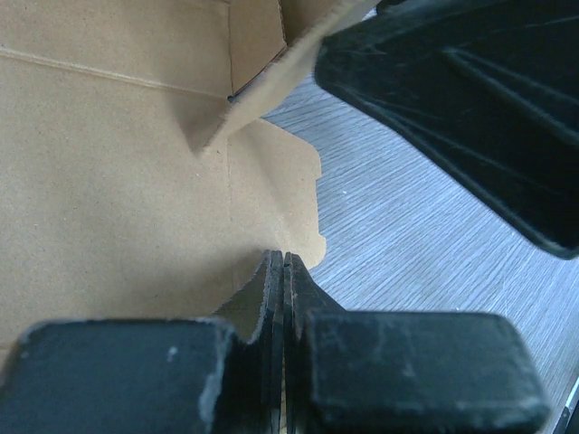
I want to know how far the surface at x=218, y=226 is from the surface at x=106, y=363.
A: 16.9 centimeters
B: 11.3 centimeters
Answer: B
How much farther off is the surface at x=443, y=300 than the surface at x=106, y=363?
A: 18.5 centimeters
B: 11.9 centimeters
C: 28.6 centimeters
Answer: A
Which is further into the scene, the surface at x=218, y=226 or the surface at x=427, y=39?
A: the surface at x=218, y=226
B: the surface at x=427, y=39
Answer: A
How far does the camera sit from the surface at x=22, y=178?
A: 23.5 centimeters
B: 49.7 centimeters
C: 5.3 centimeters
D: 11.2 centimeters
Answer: D
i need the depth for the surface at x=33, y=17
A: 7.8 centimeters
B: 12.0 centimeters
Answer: B
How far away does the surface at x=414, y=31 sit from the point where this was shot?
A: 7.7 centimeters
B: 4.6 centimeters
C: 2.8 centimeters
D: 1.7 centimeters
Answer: A
